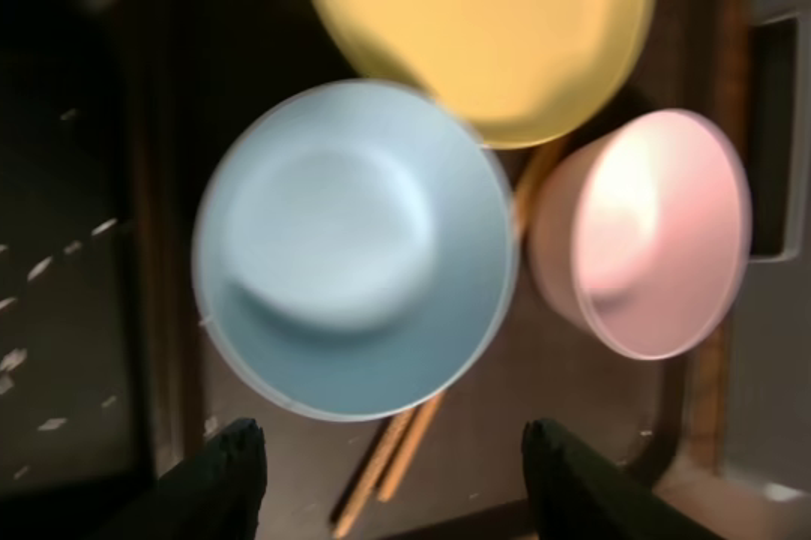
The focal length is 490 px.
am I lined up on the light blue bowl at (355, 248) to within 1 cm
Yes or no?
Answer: No.
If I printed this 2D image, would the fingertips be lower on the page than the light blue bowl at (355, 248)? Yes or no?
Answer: Yes.
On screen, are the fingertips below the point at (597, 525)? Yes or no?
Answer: No.
